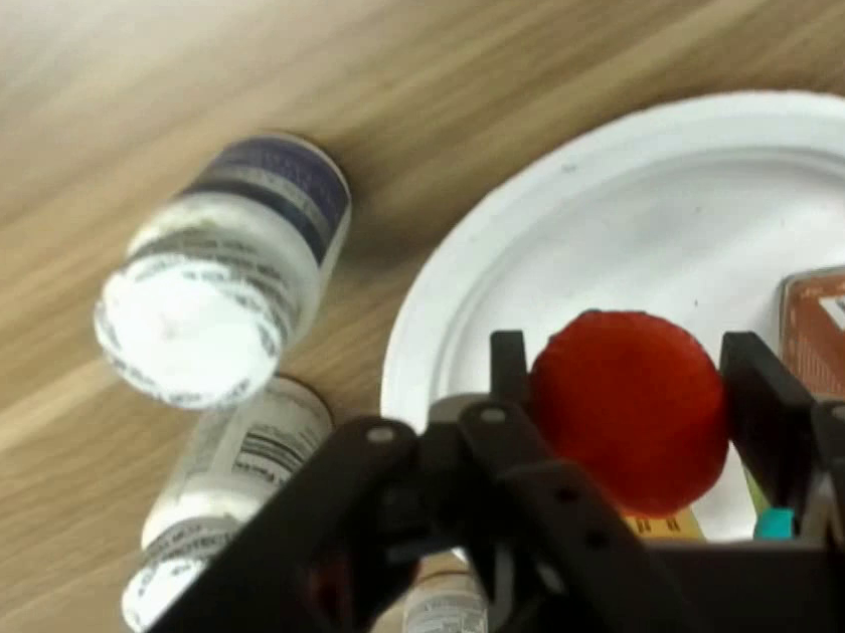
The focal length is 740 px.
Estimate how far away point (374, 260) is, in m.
0.24
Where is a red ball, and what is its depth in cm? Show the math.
Position in the image: (630, 395)
Endpoints: (553, 335), (719, 475)
Apparent size = √((719 − 553)² + (475 − 335)²) = 217 px
Real size ≈ 4.3 cm
Distance from the camera = focal length × real size ÷ apparent size = 740 × 4.3 ÷ 217 = 14.7 cm
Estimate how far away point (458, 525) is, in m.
0.12
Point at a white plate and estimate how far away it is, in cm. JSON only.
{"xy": [732, 189], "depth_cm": 23.1}
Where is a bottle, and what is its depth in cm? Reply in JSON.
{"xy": [213, 292], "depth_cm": 15.4}
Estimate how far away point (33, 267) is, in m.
0.24
